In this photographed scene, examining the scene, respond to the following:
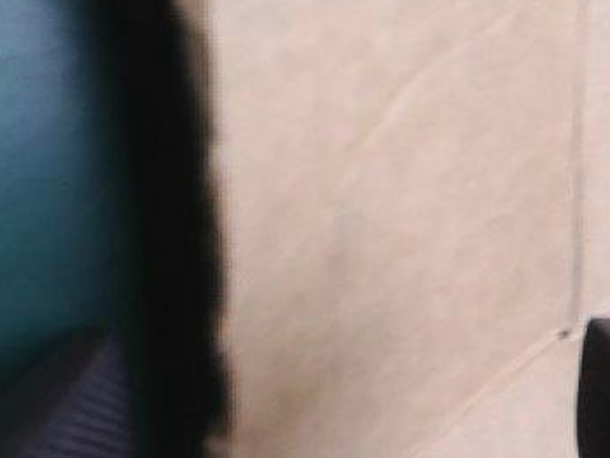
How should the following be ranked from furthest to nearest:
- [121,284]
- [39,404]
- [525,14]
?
[525,14]
[121,284]
[39,404]

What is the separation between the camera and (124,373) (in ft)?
0.40

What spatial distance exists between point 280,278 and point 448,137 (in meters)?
0.04

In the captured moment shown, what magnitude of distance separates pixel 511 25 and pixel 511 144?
2.4 cm

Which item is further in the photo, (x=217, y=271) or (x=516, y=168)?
(x=516, y=168)

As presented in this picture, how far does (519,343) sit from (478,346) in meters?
0.01

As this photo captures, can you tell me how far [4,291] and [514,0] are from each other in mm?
104

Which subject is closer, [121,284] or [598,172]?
[121,284]

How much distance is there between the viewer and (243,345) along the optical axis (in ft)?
0.48

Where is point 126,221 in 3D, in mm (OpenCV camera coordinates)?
(-25, -1, 126)

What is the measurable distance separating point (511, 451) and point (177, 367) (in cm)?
9.6

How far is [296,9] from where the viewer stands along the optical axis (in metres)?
0.13

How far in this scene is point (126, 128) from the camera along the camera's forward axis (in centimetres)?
12.1

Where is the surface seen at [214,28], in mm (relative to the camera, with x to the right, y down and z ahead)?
(-13, -29, 125)

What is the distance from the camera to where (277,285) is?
0.15m

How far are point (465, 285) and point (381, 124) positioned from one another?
4.3cm

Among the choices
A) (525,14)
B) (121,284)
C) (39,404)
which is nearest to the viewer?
(39,404)

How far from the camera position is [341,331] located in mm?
158

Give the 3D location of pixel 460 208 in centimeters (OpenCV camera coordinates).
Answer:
(3.0, -0.4, 16.8)

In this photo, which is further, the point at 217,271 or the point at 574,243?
the point at 574,243

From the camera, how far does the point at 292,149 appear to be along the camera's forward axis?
0.459ft

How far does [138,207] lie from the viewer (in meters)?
0.13

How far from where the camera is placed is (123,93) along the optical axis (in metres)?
0.12
